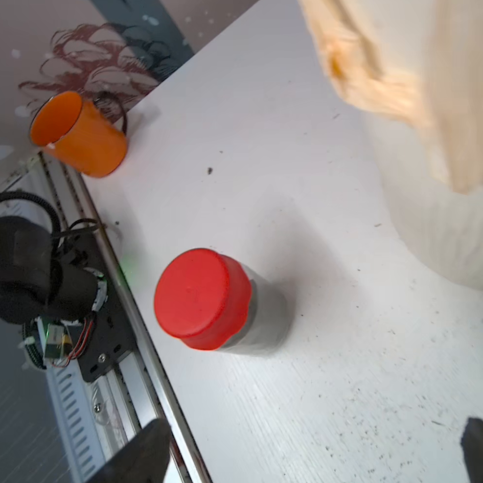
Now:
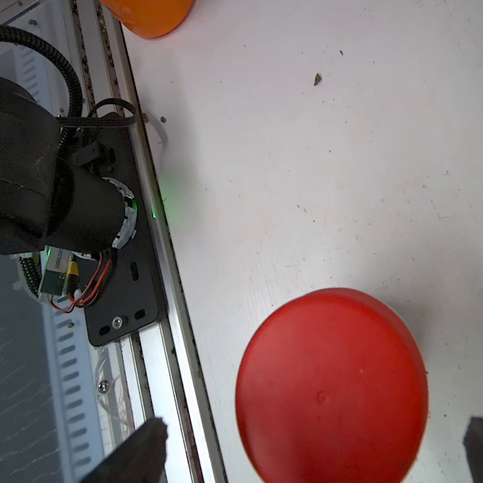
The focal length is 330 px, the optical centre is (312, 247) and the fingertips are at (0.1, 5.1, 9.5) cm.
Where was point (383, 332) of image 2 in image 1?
[216, 258]
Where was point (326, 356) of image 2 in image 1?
[188, 273]
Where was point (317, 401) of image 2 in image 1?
[188, 291]
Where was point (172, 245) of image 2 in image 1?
[134, 300]
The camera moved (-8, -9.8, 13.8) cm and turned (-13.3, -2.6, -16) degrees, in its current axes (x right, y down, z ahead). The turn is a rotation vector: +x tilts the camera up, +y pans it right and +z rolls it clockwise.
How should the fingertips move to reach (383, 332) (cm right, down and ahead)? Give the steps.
Match in image 1: (216, 258)
Lens distortion: small
With the camera's turn undone = (216, 258) rotated by (13.3, 2.6, 16) degrees = (241, 156)
Parallax in y = 156 - 332 = -176 px
Pixels from centre = 156 - 247 = -91 px
Depth = (focal length * move down - pixels from centre * move ahead) / parallax = (330 * (-9.8) - (-91) * 13.8) / (-176) = (-3234 - (-1255.8)) / (-176) = -1978.2 / (-176) = 11.2 cm
Right of the camera: about 2.4 cm
Down from the camera: about 2.7 cm
Offset = (right, down, depth) - fingertips = (2.4, 2.7, 11.2) - (0.1, 5.1, 9.5) = (2.3, -2.4, 1.7) cm
Between the fingers? no
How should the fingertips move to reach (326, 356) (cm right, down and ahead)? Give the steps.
Match in image 1: (188, 273)
Lens distortion: small
With the camera's turn undone = (188, 273) rotated by (13.3, 2.6, 16) degrees = (211, 164)
Parallax in y = 164 - 356 = -192 px
Pixels from centre = 164 - 247 = -83 px
Depth = (focal length * move down - pixels from centre * move ahead) / parallax = (330 * (-9.8) - (-83) * 13.8) / (-192) = (-3234 - (-1145.4)) / (-192) = -2088.6 / (-192) = 10.9 cm
Right of the camera: about 0.4 cm
Down from the camera: about 3.3 cm
Offset = (right, down, depth) - fingertips = (0.4, 3.3, 10.9) - (0.1, 5.1, 9.5) = (0.3, -1.8, 1.4) cm
Between the fingers? no
